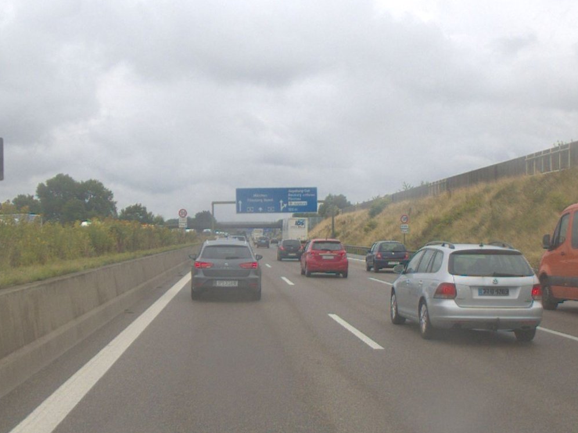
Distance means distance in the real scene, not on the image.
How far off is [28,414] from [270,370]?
3.56 metres

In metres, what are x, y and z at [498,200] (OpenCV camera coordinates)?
(16.90, -1.23, 76.55)

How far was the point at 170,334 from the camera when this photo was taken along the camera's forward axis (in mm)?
14707

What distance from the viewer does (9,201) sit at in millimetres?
20763

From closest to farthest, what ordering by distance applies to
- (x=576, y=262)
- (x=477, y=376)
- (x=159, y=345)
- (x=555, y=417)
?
(x=555, y=417), (x=477, y=376), (x=159, y=345), (x=576, y=262)

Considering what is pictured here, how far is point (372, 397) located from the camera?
907cm

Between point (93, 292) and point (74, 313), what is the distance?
2049 millimetres

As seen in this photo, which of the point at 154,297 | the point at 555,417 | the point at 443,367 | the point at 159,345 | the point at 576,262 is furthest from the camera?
the point at 154,297

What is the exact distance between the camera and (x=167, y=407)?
336 inches

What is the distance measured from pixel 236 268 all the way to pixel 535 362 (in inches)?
387

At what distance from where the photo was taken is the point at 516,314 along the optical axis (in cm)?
1275

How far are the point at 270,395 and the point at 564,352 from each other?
228 inches

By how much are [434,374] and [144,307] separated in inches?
421

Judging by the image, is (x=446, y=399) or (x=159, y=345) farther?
(x=159, y=345)

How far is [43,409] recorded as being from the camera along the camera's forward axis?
324 inches

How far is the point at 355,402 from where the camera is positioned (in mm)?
8887

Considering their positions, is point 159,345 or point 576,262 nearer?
point 159,345

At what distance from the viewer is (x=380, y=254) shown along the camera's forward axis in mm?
42311

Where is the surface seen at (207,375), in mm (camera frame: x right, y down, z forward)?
(-907, 1687, 10389)

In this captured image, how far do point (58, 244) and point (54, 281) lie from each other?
1108 centimetres

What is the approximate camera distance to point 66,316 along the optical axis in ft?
41.7

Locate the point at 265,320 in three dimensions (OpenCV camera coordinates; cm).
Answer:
(-45, 184, 1745)

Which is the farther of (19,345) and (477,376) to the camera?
(477,376)
